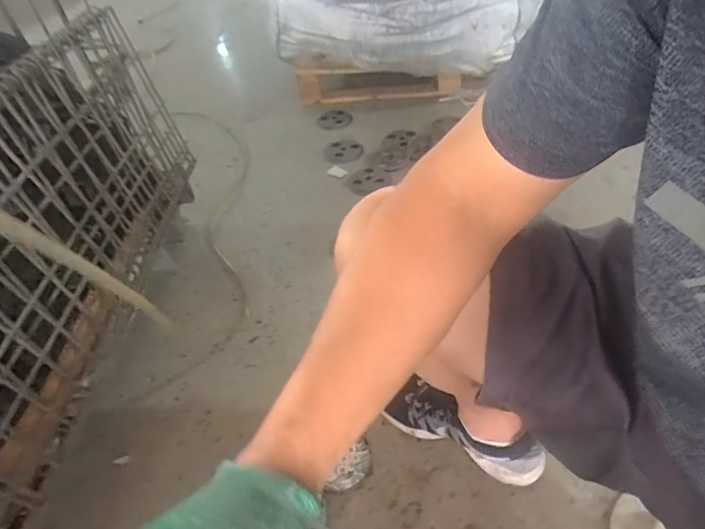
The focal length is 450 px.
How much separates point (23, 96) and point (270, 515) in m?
0.704

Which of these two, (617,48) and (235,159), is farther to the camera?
(235,159)

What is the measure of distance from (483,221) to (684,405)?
0.171 m

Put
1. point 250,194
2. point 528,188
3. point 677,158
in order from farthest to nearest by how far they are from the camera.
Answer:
point 250,194
point 528,188
point 677,158

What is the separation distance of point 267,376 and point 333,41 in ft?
3.524

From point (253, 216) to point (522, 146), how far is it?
105.3 centimetres

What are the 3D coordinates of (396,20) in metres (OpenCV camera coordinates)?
(0.123, -0.675, 1.238)

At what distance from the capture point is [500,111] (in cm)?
27.7

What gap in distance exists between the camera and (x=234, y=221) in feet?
4.132

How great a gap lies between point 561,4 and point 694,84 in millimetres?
87

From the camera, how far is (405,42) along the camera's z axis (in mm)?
1290

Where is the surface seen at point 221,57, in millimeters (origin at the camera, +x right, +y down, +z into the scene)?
(-711, -1133, 2517)

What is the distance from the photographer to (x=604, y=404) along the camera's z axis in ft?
1.262

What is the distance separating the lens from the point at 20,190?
0.632m

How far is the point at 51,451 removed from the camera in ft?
2.258

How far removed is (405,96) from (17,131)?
1.218 m

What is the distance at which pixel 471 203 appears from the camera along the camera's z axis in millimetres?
313

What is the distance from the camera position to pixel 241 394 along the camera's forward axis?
85.5 cm

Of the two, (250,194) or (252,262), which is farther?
(250,194)

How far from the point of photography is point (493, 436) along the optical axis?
0.633m

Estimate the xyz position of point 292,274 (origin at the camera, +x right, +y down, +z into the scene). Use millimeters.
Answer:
(-137, 24, 1062)

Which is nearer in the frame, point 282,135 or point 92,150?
point 92,150

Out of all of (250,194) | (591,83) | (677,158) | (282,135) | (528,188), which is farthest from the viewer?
(282,135)
